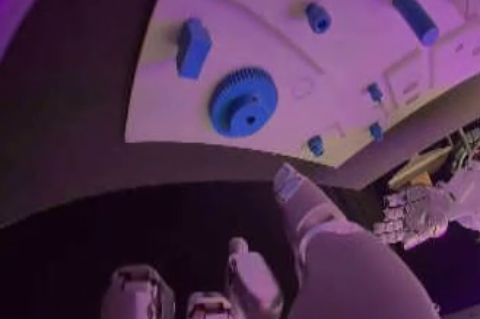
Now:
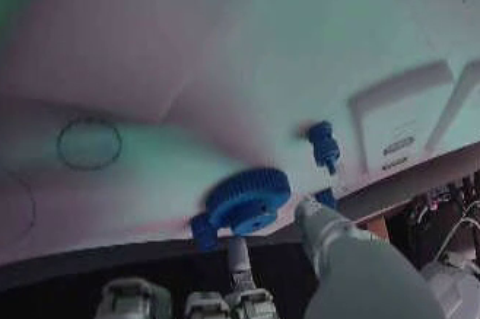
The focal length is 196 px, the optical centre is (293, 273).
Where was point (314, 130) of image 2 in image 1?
[370, 87]
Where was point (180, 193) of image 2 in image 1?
[313, 118]
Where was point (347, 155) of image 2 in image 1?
[386, 98]
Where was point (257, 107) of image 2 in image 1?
[352, 79]
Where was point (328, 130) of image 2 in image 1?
[377, 86]
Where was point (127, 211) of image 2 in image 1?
[290, 125]
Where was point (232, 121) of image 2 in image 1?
[344, 85]
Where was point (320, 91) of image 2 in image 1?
[372, 71]
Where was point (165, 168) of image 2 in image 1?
[316, 103]
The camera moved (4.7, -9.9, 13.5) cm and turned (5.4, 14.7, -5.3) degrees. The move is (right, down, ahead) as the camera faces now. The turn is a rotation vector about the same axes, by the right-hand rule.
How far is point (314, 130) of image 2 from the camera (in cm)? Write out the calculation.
In image 1: (370, 87)
Lens distortion: too large to triangulate
Depth: about 9.2 cm
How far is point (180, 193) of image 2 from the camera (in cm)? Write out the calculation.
In image 1: (313, 118)
Lens distortion: too large to triangulate
Depth: about 10.0 cm
